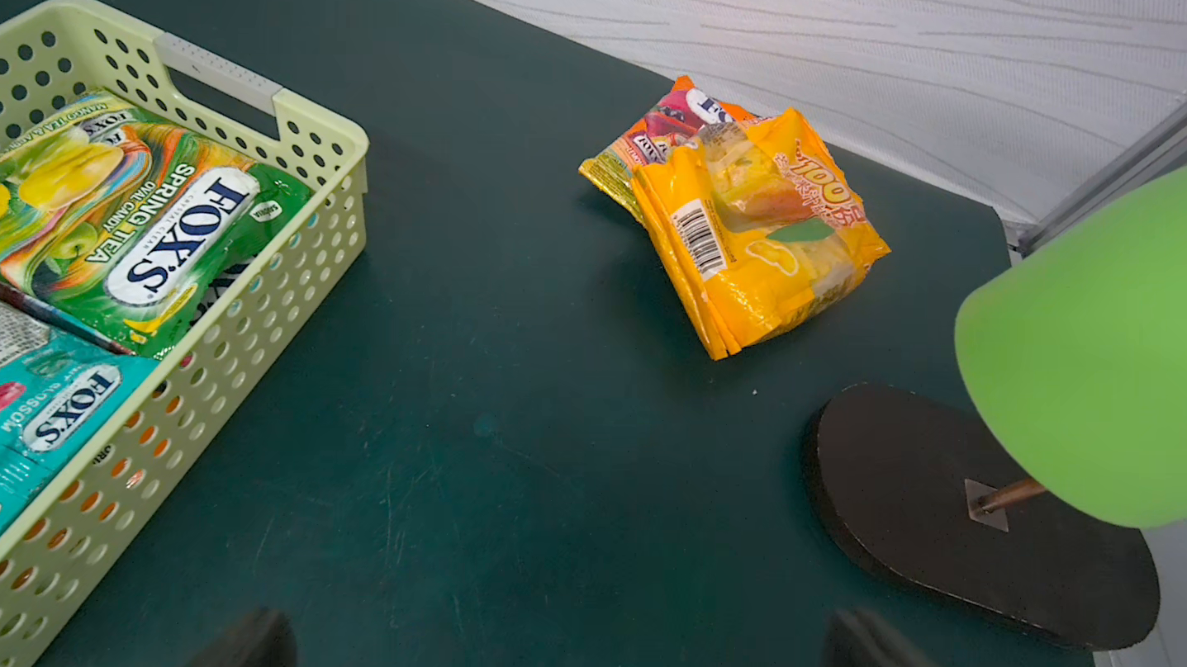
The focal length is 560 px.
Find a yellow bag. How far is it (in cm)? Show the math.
Position in the image: (765, 240)
Opposite edges: (700, 130), (808, 317)
Apparent span = sqrt((808 - 700)^2 + (317 - 130)^2) = 216 px
Actual span ≈ 14.7 cm
Distance from the camera = focal length * actual span / apparent span = 560 * 14.7 / 216 = 38.1 cm
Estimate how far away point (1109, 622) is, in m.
0.33
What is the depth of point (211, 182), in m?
0.33
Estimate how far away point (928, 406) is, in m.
0.38
